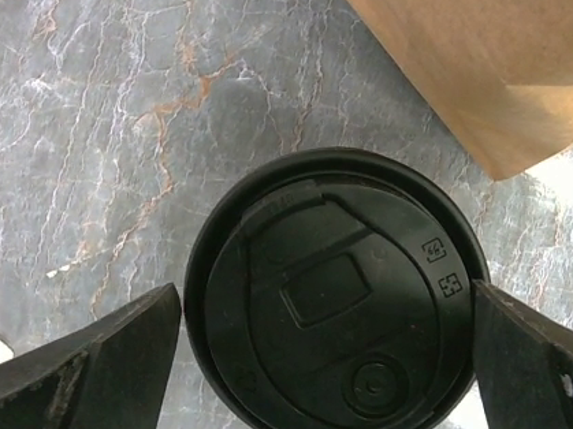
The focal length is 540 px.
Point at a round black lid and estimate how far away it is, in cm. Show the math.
Location: (334, 265)
Endpoints: (187, 281), (472, 321)
Size in pixels = sqrt((472 - 187)**2 + (321 - 281)**2) = 288 px
Actual size ~ 7.9 cm
Distance = focal length * actual size / size in pixels = 540 * 7.9 / 288 = 14.8 cm
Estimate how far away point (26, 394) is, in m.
0.08
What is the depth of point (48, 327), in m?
0.26
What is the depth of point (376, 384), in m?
0.14
